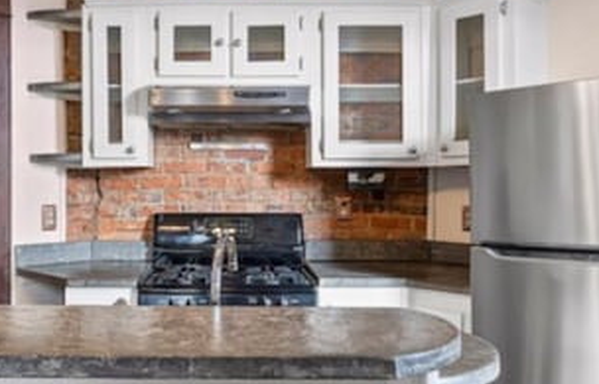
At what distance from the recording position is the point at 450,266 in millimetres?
3300

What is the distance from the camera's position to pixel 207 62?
307 centimetres

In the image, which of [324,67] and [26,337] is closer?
[26,337]

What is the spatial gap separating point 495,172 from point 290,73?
1.09 meters

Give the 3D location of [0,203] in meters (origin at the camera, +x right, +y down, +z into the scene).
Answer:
(-1.37, 0.06, 3.01)

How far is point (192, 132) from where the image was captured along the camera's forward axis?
3.40 metres

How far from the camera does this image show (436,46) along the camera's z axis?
3.17 meters

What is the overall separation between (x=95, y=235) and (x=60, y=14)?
3.54ft

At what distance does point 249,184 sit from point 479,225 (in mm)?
1303

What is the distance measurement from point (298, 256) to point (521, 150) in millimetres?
1294

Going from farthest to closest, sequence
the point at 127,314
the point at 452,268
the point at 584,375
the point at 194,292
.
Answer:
1. the point at 452,268
2. the point at 194,292
3. the point at 584,375
4. the point at 127,314

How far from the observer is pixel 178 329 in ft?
3.65

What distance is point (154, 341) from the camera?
40.2 inches

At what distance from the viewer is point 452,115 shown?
123 inches

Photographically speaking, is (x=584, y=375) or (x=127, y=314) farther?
(x=584, y=375)

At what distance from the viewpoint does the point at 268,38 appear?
314 cm

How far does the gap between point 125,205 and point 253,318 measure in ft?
7.45

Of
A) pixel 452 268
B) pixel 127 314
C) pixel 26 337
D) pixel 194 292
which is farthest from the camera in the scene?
pixel 452 268

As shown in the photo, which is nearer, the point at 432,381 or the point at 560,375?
the point at 432,381

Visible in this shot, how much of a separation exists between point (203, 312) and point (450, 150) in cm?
204

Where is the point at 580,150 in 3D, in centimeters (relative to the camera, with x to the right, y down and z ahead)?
(84, -13, 222)

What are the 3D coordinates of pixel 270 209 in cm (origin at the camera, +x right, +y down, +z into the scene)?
(-15, 9, 344)

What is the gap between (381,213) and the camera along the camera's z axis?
3.49 metres
